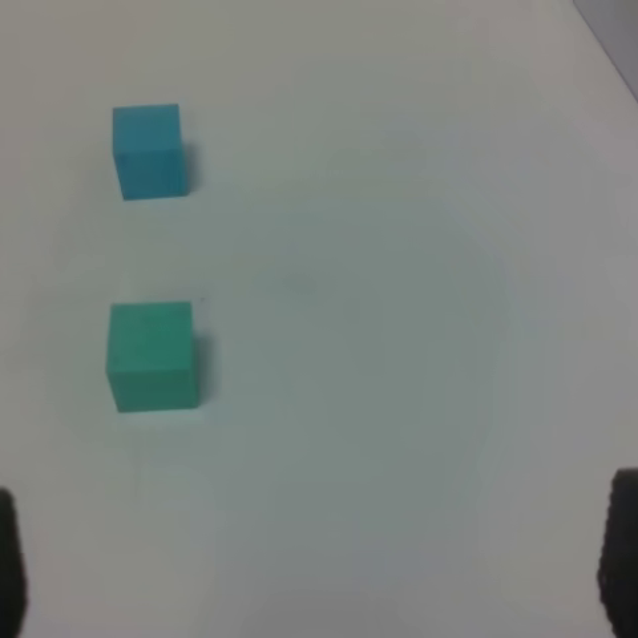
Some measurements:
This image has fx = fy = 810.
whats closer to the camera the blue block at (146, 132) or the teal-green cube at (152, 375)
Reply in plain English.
Between the blue block at (146, 132) and the teal-green cube at (152, 375), the one that comes first in depth is the teal-green cube.
